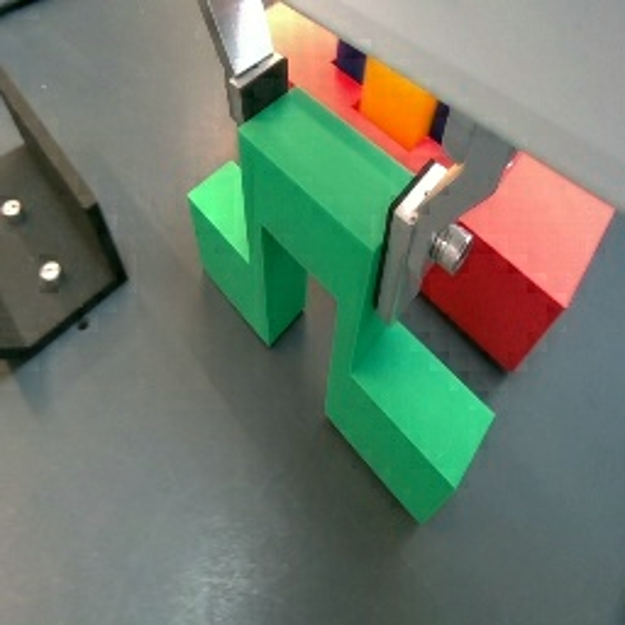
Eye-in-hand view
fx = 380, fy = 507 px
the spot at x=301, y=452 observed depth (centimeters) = 19.0
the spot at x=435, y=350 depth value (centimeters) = 21.8
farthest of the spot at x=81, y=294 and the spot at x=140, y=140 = spot at x=140, y=140
